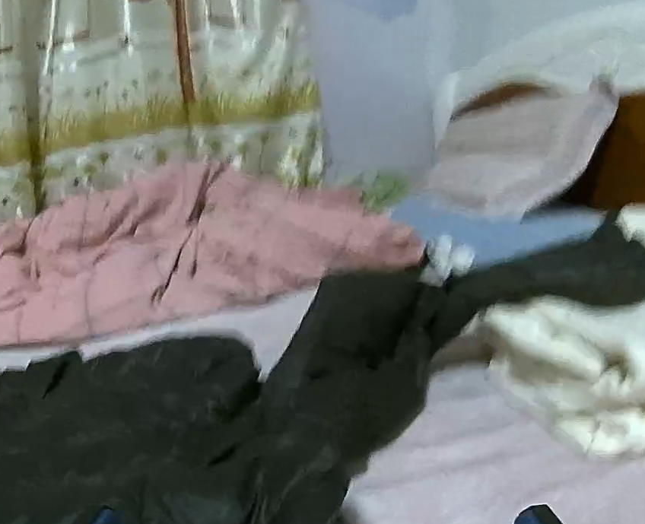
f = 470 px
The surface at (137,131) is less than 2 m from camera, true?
yes
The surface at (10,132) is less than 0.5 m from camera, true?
no
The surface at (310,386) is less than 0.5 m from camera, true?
yes
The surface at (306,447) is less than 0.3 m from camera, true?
yes
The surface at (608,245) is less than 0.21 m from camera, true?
no
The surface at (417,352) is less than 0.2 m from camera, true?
no
